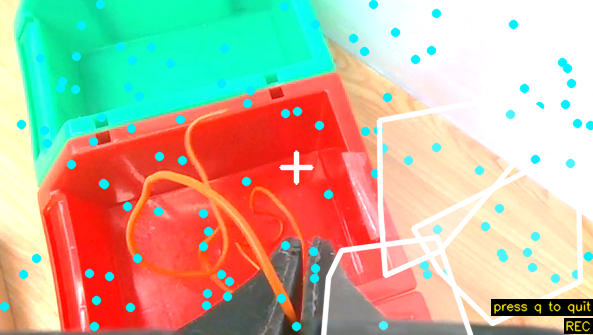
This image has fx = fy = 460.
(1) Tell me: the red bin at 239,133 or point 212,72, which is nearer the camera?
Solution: the red bin at 239,133
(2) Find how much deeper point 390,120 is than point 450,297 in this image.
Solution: approximately 4.4 cm
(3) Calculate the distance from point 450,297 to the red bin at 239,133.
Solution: approximately 16.5 cm
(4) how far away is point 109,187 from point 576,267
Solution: approximately 29.8 cm
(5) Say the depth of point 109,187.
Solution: approximately 27.0 cm
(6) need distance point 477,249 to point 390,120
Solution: approximately 10.6 cm
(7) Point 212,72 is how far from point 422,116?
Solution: approximately 15.3 cm
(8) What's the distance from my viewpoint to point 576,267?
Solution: approximately 28.9 cm
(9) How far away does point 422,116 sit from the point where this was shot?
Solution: approximately 32.8 cm
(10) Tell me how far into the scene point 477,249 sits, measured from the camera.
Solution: approximately 29.4 cm
